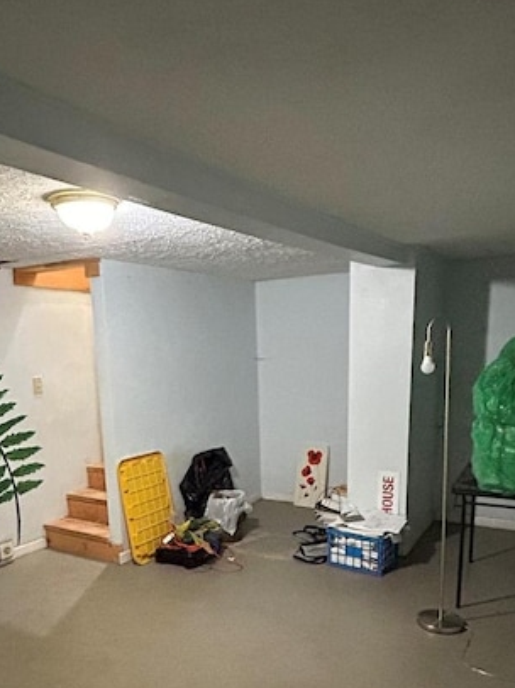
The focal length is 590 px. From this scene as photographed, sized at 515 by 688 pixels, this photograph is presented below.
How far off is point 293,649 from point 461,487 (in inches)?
50.0

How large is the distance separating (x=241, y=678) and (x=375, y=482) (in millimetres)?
1867

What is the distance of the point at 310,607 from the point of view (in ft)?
10.2

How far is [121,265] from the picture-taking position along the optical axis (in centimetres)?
414

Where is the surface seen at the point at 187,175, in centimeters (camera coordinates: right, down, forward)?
(-23, -48, 196)

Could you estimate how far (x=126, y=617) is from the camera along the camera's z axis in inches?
118

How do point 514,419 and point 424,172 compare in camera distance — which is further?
point 514,419

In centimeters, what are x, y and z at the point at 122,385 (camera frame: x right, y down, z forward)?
(-95, 32, 406)

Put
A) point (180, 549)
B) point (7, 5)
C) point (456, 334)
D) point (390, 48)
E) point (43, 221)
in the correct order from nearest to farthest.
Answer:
point (7, 5) → point (390, 48) → point (43, 221) → point (180, 549) → point (456, 334)

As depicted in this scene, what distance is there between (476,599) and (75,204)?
9.49 ft

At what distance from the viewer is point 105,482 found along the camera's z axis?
12.9ft

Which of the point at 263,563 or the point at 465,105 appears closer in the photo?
the point at 465,105

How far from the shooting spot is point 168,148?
1852 mm

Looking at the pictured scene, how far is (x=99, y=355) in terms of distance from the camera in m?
3.98

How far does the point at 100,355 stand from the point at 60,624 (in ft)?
5.89

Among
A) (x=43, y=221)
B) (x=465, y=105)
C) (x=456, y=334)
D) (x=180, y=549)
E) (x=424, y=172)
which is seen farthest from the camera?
(x=456, y=334)

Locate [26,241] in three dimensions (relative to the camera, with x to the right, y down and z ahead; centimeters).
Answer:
(-123, -50, 321)

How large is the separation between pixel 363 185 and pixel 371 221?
67 centimetres

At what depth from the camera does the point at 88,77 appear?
1.38 m

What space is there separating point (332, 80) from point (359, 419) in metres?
2.79

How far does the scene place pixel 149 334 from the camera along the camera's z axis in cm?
434

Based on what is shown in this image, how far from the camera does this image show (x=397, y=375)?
12.7 feet

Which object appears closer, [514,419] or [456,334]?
[514,419]
